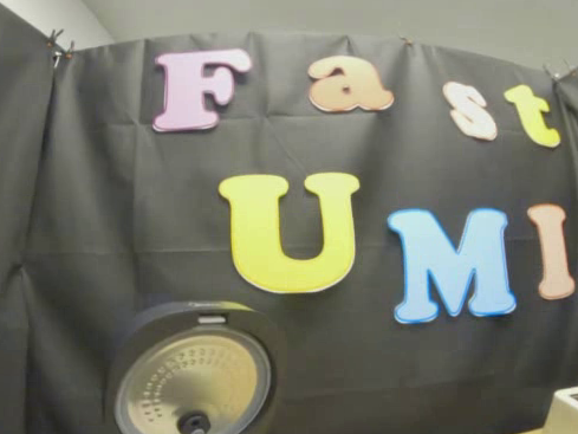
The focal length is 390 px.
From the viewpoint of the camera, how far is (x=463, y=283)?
93.2 centimetres

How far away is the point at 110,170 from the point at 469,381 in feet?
3.925

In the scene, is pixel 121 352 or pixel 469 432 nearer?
pixel 121 352

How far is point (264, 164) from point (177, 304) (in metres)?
0.647

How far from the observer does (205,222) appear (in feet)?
3.025

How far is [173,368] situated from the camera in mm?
408

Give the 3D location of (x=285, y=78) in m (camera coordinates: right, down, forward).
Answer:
(0.012, -0.484, 1.103)

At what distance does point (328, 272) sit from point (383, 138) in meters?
0.466

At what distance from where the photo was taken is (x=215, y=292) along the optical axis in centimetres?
86.5

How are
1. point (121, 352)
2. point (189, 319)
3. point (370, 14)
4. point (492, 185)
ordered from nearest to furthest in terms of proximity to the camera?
1. point (121, 352)
2. point (189, 319)
3. point (492, 185)
4. point (370, 14)

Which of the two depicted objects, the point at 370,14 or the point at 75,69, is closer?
the point at 75,69

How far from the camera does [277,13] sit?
2418mm

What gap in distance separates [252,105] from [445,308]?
814 mm

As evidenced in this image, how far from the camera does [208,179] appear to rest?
3.166 ft

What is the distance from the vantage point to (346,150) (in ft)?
3.354

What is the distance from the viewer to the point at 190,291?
2.826 ft

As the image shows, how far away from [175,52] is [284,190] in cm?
67.3

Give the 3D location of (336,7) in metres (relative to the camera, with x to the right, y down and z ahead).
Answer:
(0.450, -1.704, 2.327)

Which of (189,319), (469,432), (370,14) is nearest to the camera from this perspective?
(189,319)

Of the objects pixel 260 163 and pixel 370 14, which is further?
pixel 370 14

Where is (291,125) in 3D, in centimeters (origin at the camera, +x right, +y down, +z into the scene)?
(1.7, -29.0, 104.0)

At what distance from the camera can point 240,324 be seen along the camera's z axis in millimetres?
435

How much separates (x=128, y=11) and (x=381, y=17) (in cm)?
183.7
